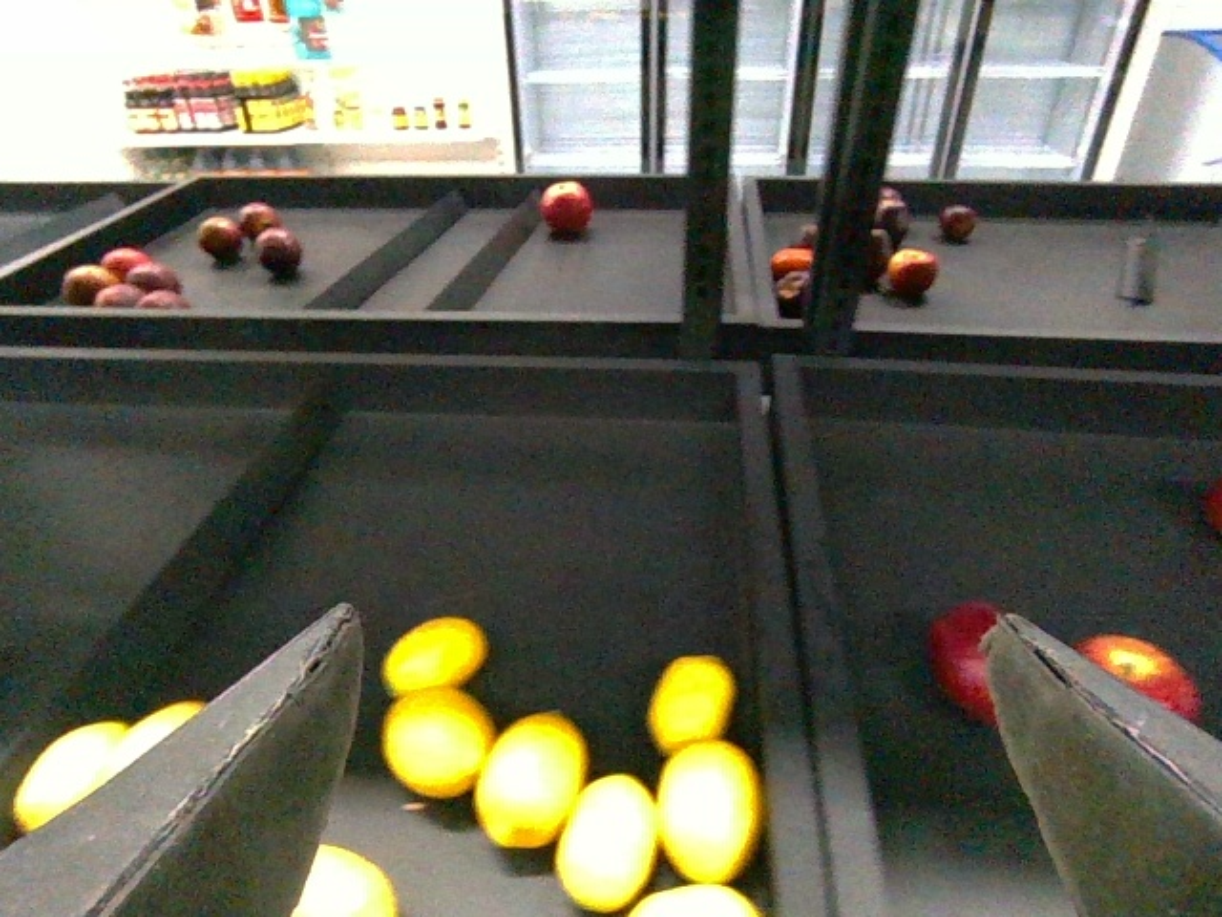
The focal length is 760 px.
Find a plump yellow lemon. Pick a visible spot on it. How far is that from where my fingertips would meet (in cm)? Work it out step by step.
Where the fingertips would meet: pixel (671, 638), depth ≈ 10.0 cm
Plump yellow lemon: pixel (608, 887), depth ≈ 43.6 cm
Forward = object depth - fingertip depth = 43.6 - 10.0 = 33.6 cm
Right of the fingertips ≈ -1.0 cm
Down from the fingertips ≈ 22.0 cm
Total distance = √(forward² + right² + down²) = √(33.6² + (-1.0)² + 22.0²) = 40.2 cm
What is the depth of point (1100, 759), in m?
0.080
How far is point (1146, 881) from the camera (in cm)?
7.5
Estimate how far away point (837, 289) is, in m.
0.849
